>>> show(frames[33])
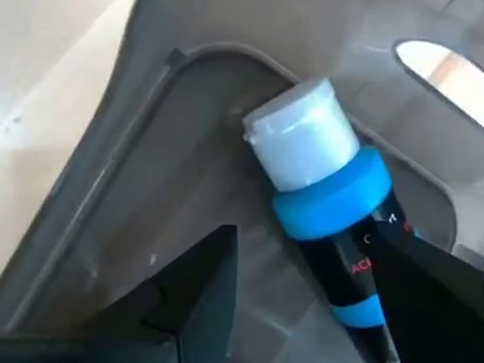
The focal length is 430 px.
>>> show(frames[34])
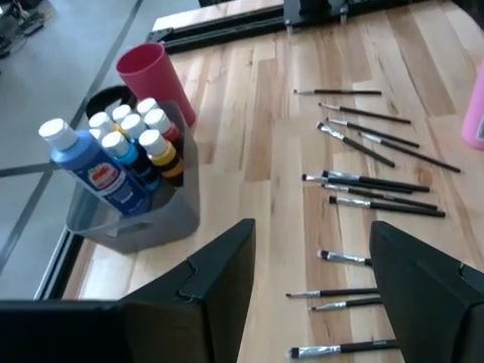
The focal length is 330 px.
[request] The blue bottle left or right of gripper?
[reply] left
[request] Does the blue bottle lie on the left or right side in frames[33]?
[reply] right
